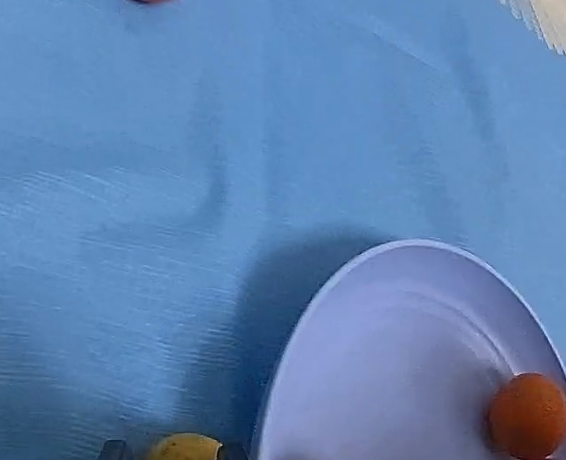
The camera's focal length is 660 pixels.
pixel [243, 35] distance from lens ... 273 millimeters
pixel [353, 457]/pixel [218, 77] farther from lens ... Pixel [218, 77]
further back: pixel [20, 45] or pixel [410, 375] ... Pixel [410, 375]
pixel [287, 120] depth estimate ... 271 millimeters
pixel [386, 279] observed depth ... 243 millimeters
